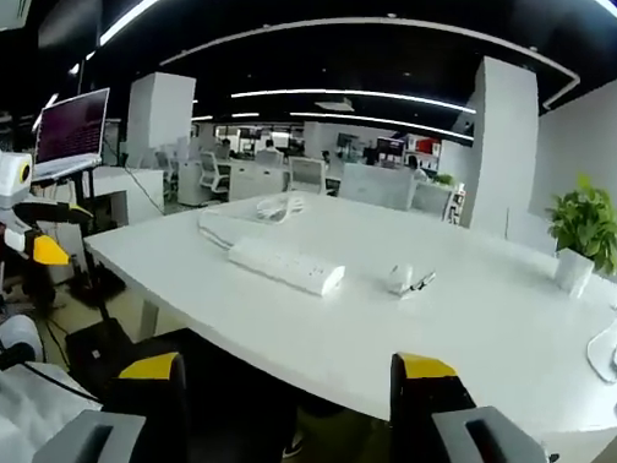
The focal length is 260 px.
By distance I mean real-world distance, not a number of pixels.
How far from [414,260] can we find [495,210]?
82.51 inches

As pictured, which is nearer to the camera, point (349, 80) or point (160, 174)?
point (160, 174)

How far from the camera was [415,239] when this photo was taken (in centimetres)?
77.8

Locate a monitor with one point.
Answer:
(72,129)

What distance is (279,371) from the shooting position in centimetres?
24.5

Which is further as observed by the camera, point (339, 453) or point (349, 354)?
point (339, 453)

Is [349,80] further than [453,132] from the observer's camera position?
No

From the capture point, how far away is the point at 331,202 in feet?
3.886

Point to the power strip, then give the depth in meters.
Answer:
[287, 266], 0.431 meters

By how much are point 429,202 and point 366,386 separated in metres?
2.584

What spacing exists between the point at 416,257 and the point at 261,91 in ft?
16.909

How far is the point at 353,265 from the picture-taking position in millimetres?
522

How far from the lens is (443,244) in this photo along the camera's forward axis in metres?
0.778

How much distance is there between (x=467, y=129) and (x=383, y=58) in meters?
2.476

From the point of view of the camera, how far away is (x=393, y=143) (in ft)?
13.926

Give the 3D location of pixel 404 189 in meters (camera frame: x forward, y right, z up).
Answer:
(1.423, 0.556, 0.250)

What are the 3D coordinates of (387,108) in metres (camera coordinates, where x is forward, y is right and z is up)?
(4.699, 1.624, 2.507)

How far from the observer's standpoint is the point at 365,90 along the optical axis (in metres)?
4.180

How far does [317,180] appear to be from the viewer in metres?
2.636
